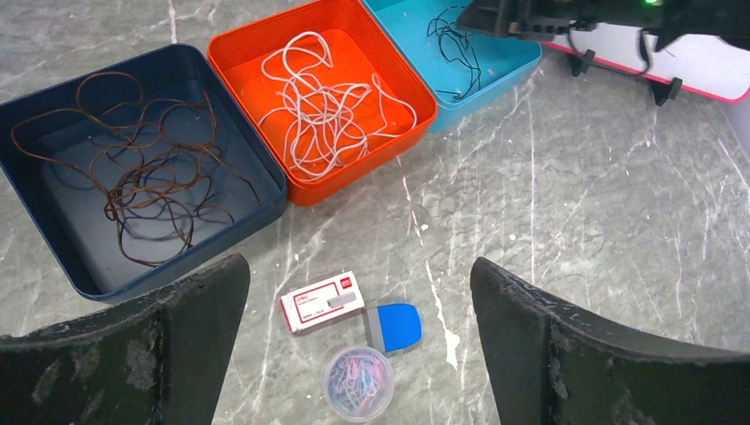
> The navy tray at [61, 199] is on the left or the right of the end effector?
I'm going with left.
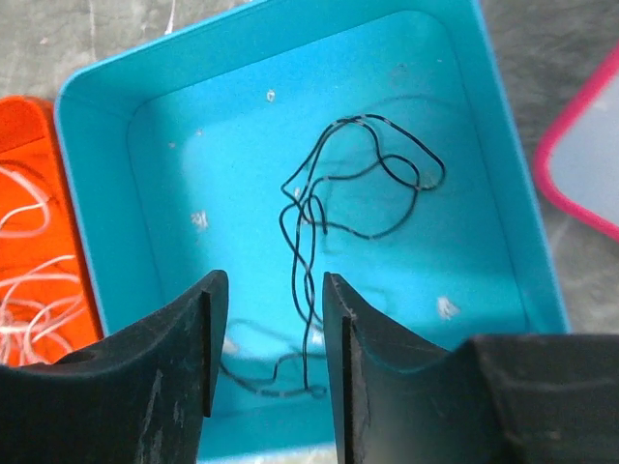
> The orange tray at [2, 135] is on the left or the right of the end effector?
I'm going with left.
